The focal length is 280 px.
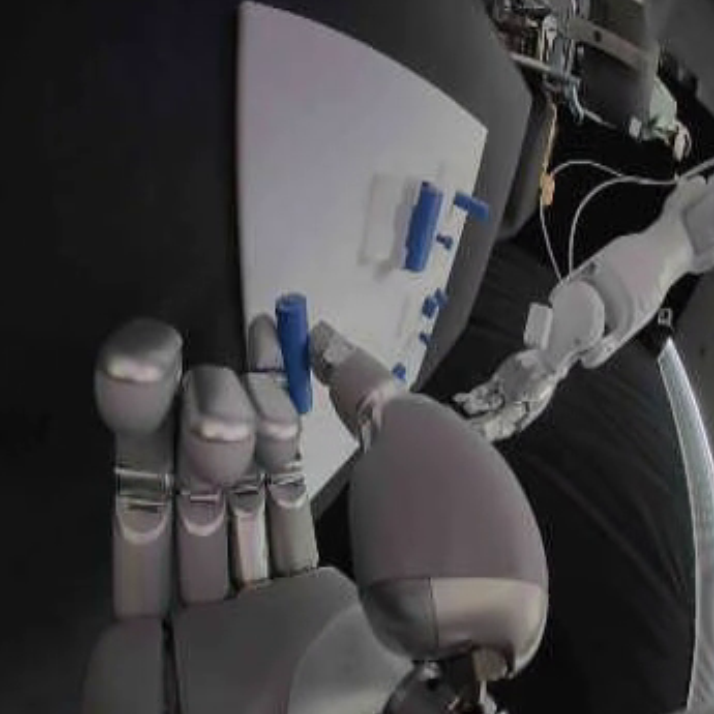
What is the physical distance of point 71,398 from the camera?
0.080 metres

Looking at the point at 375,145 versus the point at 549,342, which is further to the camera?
the point at 549,342

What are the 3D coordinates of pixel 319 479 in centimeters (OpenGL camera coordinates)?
(-4.8, -12.8, -35.0)

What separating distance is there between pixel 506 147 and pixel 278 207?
0.550 metres

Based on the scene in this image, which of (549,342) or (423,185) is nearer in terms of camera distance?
(423,185)

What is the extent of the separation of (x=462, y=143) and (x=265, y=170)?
0.871 ft

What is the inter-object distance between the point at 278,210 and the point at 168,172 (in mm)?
58

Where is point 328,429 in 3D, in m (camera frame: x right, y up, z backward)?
(-0.030, -0.061, -0.289)

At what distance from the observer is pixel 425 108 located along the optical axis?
201 mm

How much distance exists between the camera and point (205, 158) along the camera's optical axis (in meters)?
0.097

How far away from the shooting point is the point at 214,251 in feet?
0.392

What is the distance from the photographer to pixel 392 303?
0.298 meters

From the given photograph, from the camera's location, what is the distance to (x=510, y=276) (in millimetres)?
2014

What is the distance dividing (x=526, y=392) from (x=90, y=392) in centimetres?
46.6

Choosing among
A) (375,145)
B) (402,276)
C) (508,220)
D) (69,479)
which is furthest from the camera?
(508,220)

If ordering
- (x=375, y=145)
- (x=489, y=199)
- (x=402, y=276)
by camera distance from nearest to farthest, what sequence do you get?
(x=375, y=145) < (x=402, y=276) < (x=489, y=199)

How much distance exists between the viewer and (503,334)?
5.072ft

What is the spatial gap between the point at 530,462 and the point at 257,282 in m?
1.241

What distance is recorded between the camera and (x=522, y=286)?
1.945 m

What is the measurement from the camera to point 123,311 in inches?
3.61

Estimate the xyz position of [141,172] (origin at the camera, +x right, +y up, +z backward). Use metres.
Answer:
(-0.077, 0.059, -0.078)

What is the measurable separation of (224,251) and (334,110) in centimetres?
8.6

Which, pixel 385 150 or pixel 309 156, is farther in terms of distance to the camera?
pixel 385 150
